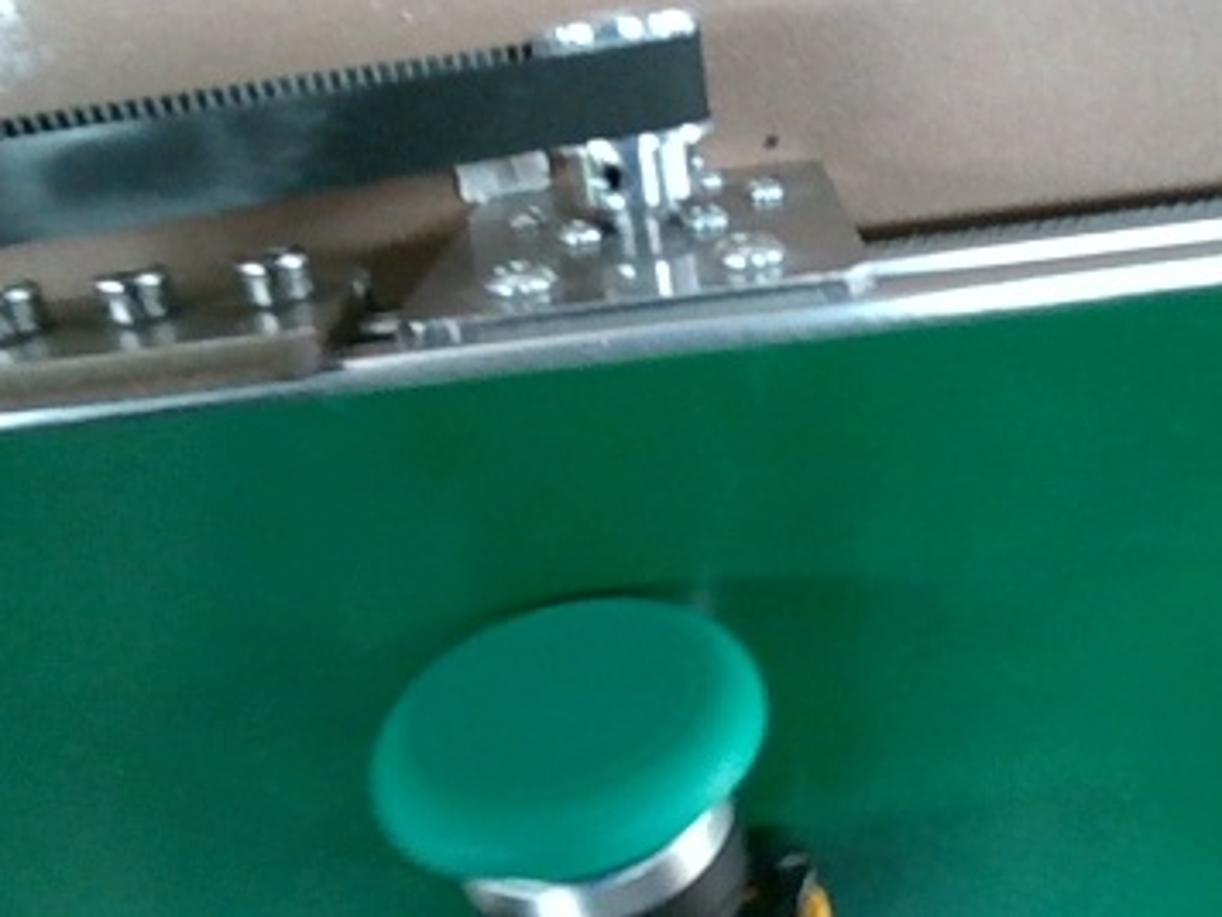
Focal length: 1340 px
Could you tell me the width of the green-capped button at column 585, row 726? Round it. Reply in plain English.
The green-capped button at column 585, row 726 is approximately 4 centimetres in width.

